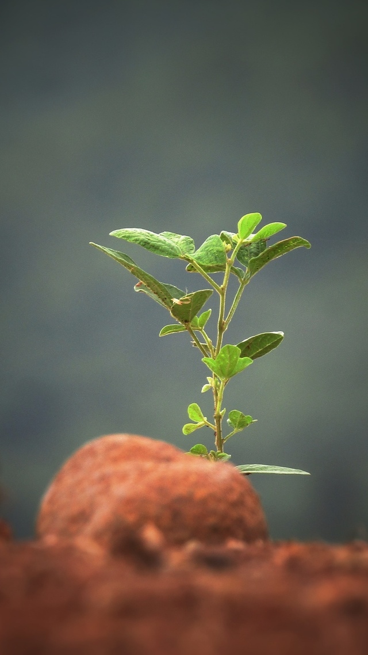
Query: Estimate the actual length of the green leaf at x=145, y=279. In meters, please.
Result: about 0.048 meters
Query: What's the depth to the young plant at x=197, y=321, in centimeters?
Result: about 39.8 centimeters
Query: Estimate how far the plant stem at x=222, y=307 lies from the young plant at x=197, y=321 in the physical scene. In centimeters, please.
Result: about 2.1 centimeters
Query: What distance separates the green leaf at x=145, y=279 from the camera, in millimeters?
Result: about 368 millimeters
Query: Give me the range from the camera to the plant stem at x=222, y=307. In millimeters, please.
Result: about 383 millimeters
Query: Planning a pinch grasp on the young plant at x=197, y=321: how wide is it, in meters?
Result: about 0.113 meters
